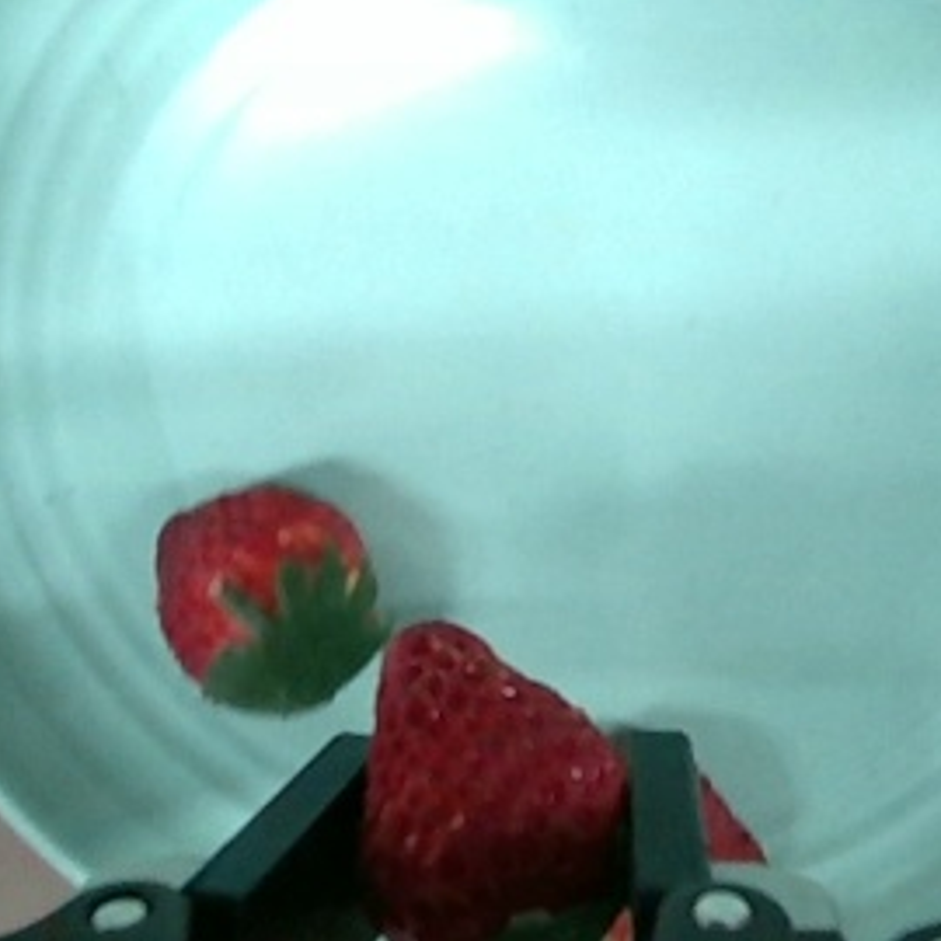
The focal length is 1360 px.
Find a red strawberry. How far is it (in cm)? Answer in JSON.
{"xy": [273, 618], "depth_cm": 18.3}
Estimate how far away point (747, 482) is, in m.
0.198
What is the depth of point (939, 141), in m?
0.180
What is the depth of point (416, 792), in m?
0.135
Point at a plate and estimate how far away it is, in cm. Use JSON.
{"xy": [545, 88], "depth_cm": 18.5}
